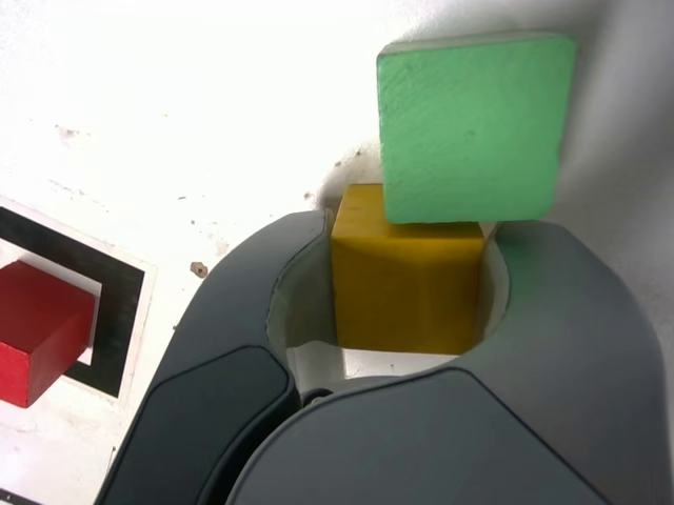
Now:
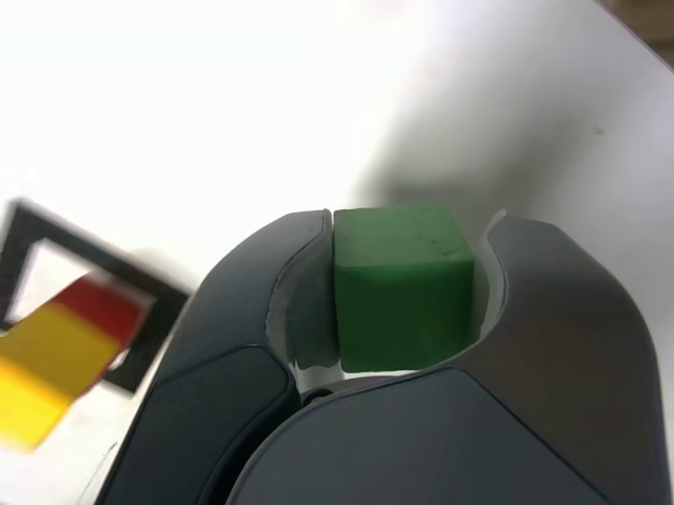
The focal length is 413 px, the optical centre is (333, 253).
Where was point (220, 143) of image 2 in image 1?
[117, 47]
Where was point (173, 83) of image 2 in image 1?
out of view
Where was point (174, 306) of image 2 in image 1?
[128, 290]
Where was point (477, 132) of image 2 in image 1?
out of view
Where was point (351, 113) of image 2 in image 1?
out of view
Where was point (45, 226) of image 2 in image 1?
out of view
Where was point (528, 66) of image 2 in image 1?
out of view
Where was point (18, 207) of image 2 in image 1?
out of view
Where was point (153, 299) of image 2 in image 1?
[99, 284]
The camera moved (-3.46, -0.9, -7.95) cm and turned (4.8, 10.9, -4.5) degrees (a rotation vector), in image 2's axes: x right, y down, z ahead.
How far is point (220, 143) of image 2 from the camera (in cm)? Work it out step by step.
Same point in image 1: (117, 47)
Lens distortion: small
With the camera's turn undone = (117, 47) rotated by (-4.8, -10.9, 4.5) degrees = (35, 46)
Shift in x = 35 − 220 = -185 px
Pixels from centre = 35 − 333 = -298 px
Depth = (focal length × move right − pixels from centre × move ahead) ÷ shift = (413 × (-3.46) − (-298) × (-7.95)) ÷ (-185) = (-1428.98 − 2369.1) ÷ (-185) = -3798.08 ÷ (-185) = 20.5 cm
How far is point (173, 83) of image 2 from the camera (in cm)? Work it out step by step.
Same point in image 1: out of view, so can't triangulate
Estimated depth ≈ 19.2 cm
